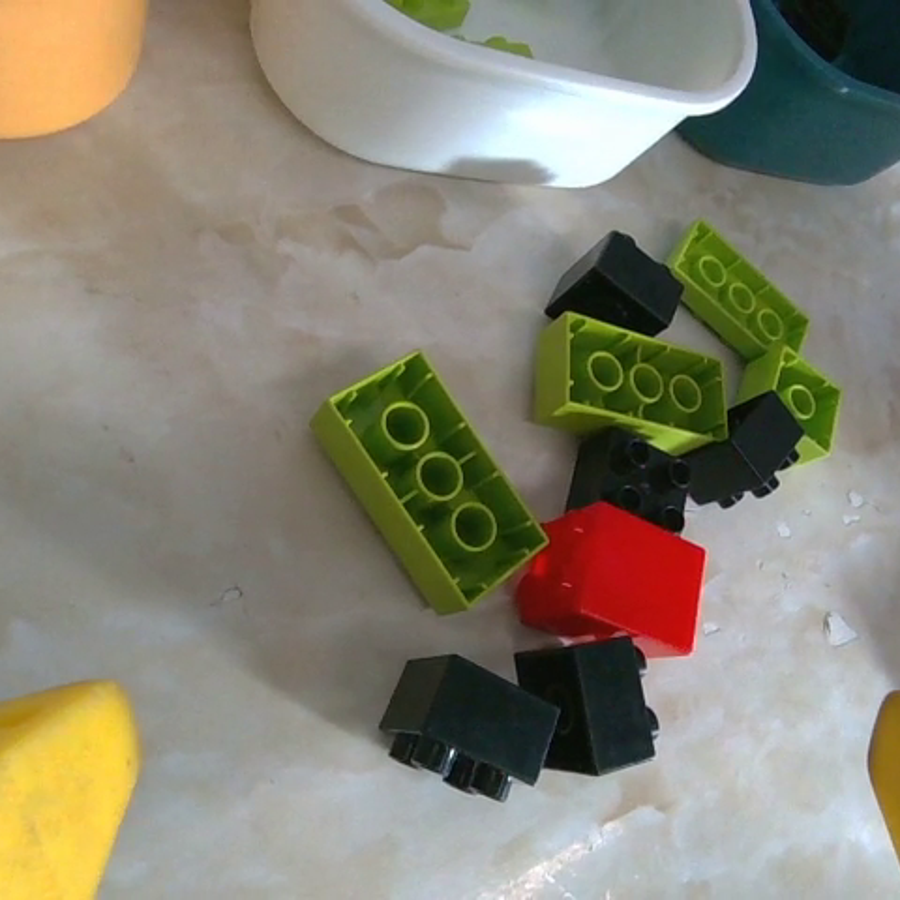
Q1. Relative position in the image: is the red lego at column 612, row 572 right or left of the long lime brick at column 394, row 432?
A1. right

Q2. To get the long lime brick at column 394, row 432 onto the red lego at column 612, row 572, is the required image direction down or up?
A2. down

Q3. Is the 50 millimeters opening of the gripper wide enough for the long lime brick at column 394, row 432? Answer yes or no.
A3. yes

